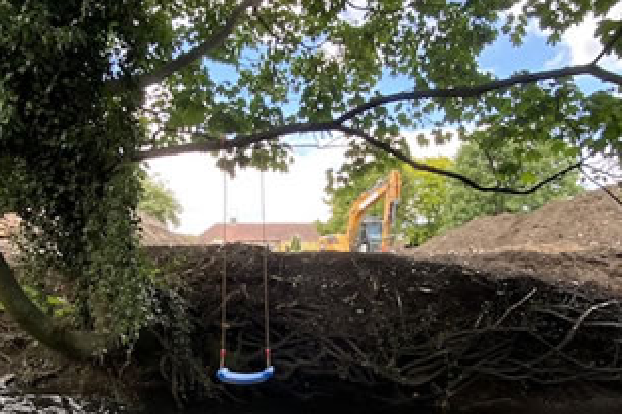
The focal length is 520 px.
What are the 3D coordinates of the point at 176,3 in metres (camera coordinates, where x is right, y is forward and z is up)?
(-1.51, 6.19, 2.19)

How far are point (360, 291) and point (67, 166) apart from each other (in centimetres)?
522

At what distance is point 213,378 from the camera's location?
7965 mm

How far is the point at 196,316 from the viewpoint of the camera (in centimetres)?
825

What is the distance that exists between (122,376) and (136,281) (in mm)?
4004

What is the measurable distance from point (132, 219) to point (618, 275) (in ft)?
35.2

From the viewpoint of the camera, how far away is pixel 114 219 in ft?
16.0

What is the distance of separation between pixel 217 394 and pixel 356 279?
2995 millimetres

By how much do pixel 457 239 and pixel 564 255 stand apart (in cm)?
921

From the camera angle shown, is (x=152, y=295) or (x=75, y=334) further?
(x=152, y=295)

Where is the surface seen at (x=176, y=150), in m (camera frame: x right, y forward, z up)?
(-1.27, 4.99, 0.48)

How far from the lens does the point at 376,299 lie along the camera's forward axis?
8.65 m

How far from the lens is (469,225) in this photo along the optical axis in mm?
22157

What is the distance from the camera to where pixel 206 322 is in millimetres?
8320

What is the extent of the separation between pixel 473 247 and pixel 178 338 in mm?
14842

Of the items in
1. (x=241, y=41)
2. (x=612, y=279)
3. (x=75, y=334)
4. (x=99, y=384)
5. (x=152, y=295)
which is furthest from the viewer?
(x=612, y=279)

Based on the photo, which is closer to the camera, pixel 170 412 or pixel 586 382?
pixel 170 412

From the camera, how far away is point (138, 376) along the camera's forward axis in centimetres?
805

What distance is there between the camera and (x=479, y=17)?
19.8 ft

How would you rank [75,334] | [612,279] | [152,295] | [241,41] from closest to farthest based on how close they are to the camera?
[75,334] → [152,295] → [241,41] → [612,279]

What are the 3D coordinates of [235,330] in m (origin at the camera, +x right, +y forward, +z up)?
(-1.29, 8.53, -2.12)

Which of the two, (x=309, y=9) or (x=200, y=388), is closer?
(x=309, y=9)

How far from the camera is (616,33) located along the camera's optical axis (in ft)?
10.5
